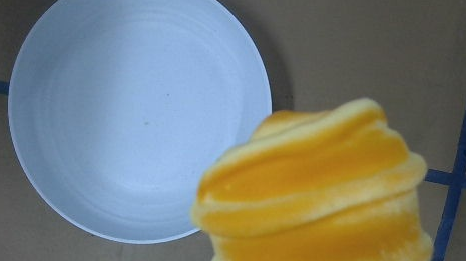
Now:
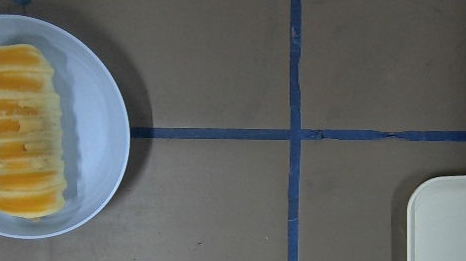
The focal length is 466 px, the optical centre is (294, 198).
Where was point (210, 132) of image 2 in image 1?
hidden
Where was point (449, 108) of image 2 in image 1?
out of view
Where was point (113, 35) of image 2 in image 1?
[270, 26]
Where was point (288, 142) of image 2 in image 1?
[446, 188]
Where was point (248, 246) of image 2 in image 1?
out of view
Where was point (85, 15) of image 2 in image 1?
out of view
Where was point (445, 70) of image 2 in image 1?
out of view
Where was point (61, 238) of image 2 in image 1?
[147, 248]
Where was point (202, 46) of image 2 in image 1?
[370, 57]
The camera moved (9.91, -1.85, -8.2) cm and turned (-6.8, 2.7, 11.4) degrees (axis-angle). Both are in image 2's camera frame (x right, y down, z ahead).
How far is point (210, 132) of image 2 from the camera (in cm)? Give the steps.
Match in image 1: hidden, so can't triangulate
Depth by eye ≈ 44.2 cm
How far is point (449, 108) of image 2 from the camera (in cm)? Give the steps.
Match in image 1: out of view, so can't triangulate
Depth by eye ≈ 44.1 cm
